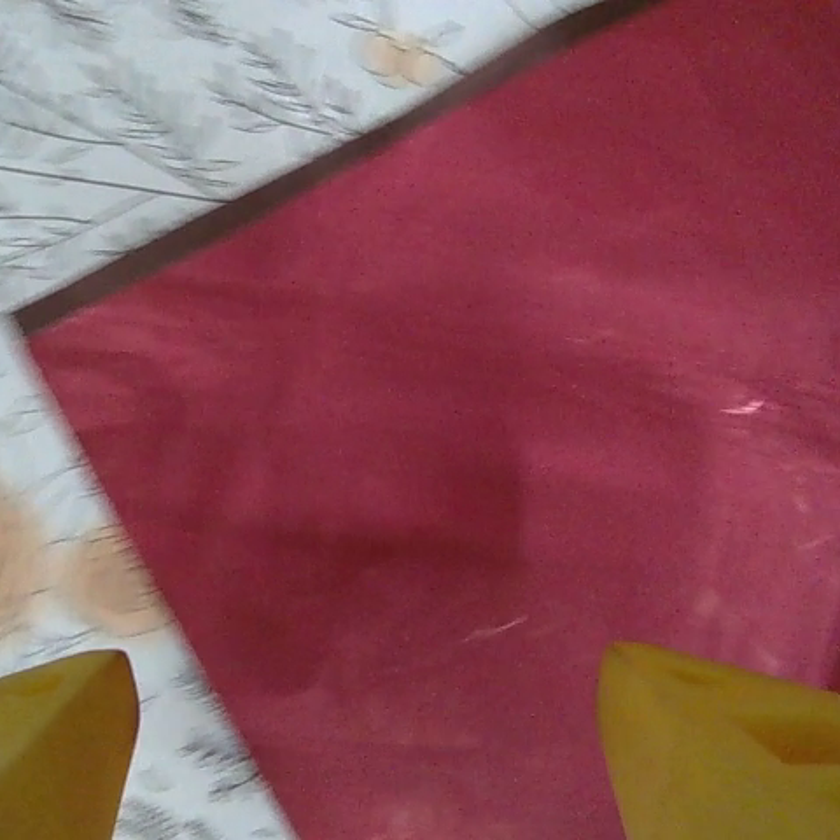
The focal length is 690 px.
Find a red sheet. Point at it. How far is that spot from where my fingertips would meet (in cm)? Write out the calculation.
Where the fingertips would meet: pixel (367, 679), depth ≈ 9.3 cm
Red sheet: pixel (546, 389), depth ≈ 15.8 cm
Ahead = object depth − fingertip depth = 15.8 − 9.3 = 6.5 cm
Right of the fingertips ≈ 4.2 cm
Down from the fingertips ≈ -4.3 cm
Total distance = √(ahead² + right² + down²) = √(6.5² + 4.2² + (-4.3)²) = 8.9 cm
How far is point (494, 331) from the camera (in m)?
0.16
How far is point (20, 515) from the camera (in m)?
0.16
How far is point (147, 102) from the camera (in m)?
0.15
